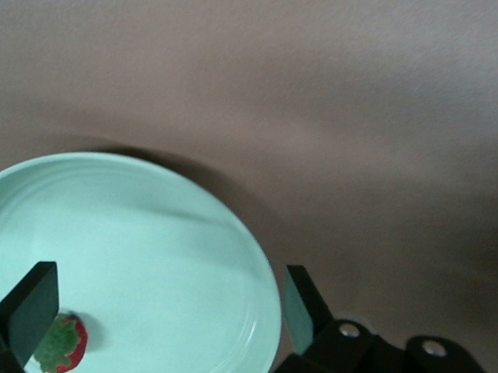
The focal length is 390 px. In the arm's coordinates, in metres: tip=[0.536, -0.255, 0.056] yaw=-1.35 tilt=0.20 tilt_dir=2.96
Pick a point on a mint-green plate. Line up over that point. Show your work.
Mint-green plate: pixel (173, 247)
Where the gripper would land: (184, 224)
Error right in the picture ≈ -0.008 m
Error up in the picture ≈ -0.016 m
Picture right, in the arm's axes = (cos(yaw), sin(yaw)) = (cos(-1.35), sin(-1.35)) = (0.219, -0.976)
Picture up, in the arm's axes = (-sin(yaw), cos(yaw)) = (0.976, 0.219)
Move = error right · picture right + error up · picture up = -0.008 · (0.219, -0.976) + (-0.016) · (0.976, 0.219) = (-0.017, 0.004) m
Goal = tip + move = (0.536, -0.255) + (-0.017, 0.004) = (0.519, -0.251) m
Length of the move = √((-0.017)² + 0.004²) = 0.017 m
Lined up to begin with (within 0.02 m)? 0.017 < 0.02, so yes
